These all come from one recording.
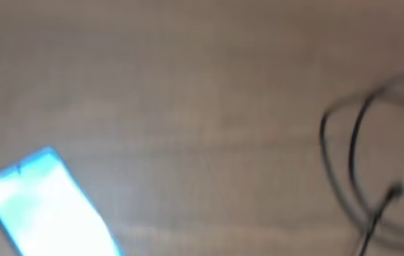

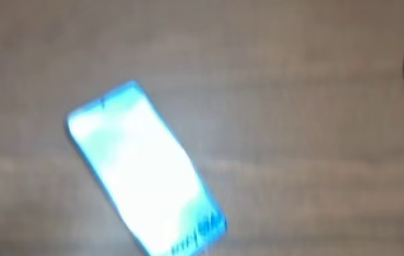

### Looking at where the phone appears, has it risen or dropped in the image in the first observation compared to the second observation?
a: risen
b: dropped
b

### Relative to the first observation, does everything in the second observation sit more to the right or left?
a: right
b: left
a

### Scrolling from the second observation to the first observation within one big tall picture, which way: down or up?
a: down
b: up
b

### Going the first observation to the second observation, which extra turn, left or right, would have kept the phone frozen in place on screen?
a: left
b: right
b

